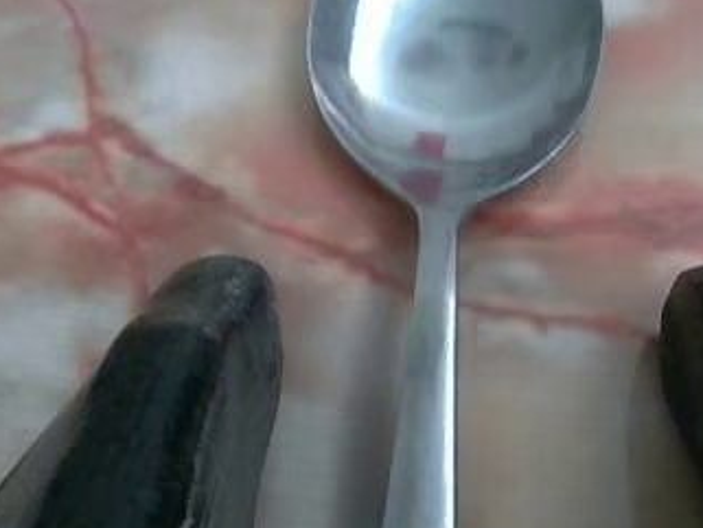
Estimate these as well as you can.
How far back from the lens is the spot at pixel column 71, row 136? 4.7 inches
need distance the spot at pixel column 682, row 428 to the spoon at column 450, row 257 1.2 inches
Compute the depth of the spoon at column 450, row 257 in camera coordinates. 4.1 inches
